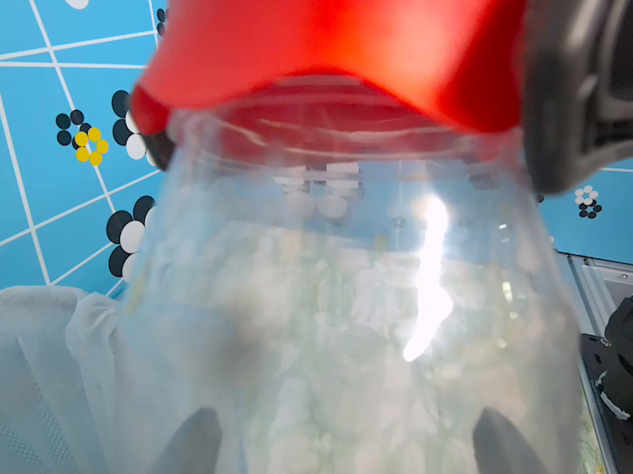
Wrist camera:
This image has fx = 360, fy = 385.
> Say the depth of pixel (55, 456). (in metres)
0.281
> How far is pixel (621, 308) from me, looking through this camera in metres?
0.397
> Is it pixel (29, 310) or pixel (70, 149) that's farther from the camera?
pixel (70, 149)
